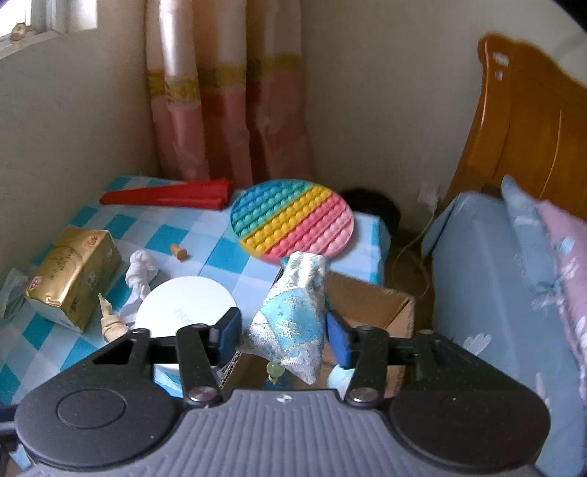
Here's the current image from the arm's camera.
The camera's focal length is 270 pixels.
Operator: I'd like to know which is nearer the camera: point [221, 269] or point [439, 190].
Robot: Point [221, 269].
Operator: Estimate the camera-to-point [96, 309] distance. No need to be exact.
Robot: Approx. 29 centimetres.
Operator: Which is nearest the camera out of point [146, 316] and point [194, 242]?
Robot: Point [146, 316].
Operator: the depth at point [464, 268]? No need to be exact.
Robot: Approx. 66 centimetres.
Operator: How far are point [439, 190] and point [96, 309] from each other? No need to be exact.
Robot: Approx. 119 centimetres.
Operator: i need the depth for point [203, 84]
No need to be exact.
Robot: Approx. 49 centimetres.
